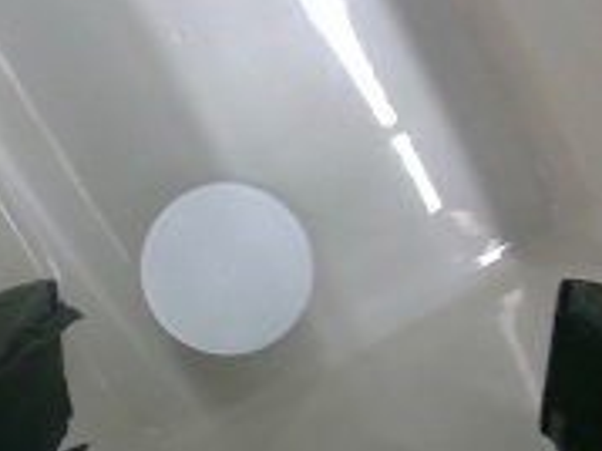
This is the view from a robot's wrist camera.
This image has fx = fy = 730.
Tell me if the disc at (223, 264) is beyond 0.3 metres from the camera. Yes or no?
No.
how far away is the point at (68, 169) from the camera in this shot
About 21.9 centimetres.
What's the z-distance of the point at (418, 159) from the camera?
I'd estimate 22.3 centimetres.
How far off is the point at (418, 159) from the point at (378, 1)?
Best guess: 4.7 centimetres.
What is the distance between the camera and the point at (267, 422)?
Around 20.8 centimetres.
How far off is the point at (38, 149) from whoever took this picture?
21.8 centimetres or so.
